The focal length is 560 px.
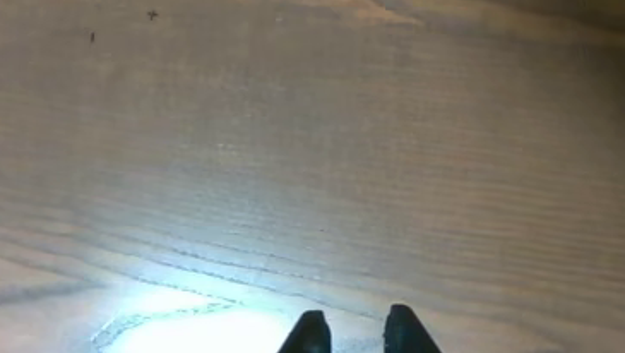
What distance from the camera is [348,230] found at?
0.330 metres

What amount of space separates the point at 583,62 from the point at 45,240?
33.7 centimetres

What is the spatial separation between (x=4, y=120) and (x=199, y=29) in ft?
0.420

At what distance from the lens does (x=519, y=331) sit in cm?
32.4

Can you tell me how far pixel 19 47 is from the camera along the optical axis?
1.120ft

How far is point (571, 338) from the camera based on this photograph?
322mm

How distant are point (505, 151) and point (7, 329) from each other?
31.2 cm

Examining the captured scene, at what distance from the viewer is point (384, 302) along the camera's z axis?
32.8cm

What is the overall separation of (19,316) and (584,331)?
13.11 inches

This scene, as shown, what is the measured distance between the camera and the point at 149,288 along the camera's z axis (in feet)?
1.107

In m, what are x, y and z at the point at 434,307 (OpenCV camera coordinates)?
(0.072, 0.077, 0.327)

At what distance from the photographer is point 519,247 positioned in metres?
0.323

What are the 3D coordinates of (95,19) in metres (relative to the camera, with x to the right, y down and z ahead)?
(-0.130, -0.094, 0.338)

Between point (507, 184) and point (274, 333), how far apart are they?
16.3cm

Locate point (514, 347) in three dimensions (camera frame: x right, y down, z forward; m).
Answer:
(0.119, 0.100, 0.324)

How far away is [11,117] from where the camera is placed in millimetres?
342

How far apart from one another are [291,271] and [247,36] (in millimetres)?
142

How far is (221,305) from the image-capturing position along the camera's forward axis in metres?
0.335
